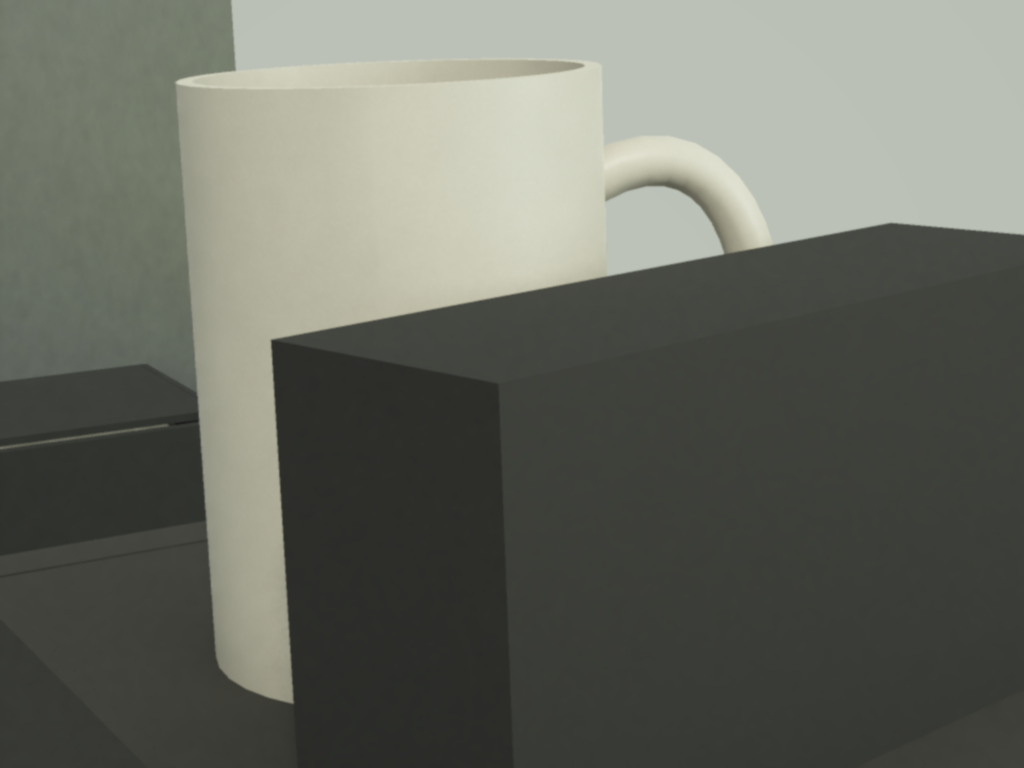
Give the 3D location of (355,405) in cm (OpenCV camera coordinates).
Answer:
(-2.3, 0.3, 30.5)

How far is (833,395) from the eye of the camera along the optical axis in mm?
330

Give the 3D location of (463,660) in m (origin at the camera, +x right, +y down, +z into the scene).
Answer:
(-0.007, 0.040, 0.296)

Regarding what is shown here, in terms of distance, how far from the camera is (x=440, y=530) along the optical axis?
0.295 metres

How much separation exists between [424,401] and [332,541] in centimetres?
3.5

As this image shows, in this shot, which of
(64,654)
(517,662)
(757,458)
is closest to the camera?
(517,662)

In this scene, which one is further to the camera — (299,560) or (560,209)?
(560,209)

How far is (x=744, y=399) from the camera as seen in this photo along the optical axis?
0.315 meters

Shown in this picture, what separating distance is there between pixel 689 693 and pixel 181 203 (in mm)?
4787

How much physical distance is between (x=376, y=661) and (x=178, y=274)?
4.766m

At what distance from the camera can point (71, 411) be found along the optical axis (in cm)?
211.5

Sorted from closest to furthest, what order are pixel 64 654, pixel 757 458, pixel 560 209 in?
pixel 757 458
pixel 560 209
pixel 64 654

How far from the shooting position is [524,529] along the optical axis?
0.287 metres

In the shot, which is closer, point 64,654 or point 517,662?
point 517,662

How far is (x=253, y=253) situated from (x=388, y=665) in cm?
9.4

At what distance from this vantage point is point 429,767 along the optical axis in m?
0.307

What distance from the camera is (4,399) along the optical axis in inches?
86.04

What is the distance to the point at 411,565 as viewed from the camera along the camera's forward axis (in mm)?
302

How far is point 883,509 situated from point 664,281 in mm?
55

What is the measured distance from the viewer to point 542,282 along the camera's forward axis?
14.75 inches

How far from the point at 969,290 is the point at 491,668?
0.115 m

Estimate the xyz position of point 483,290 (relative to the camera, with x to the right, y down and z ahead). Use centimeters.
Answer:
(-0.5, -1.7, 36.8)

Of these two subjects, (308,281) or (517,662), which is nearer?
(517,662)
